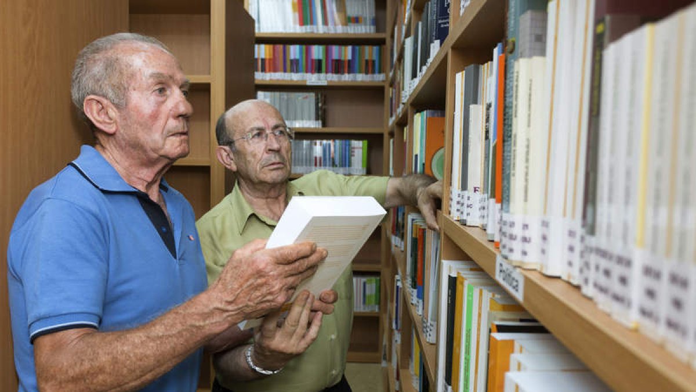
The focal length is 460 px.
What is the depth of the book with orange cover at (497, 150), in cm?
62.9
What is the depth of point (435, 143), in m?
1.44
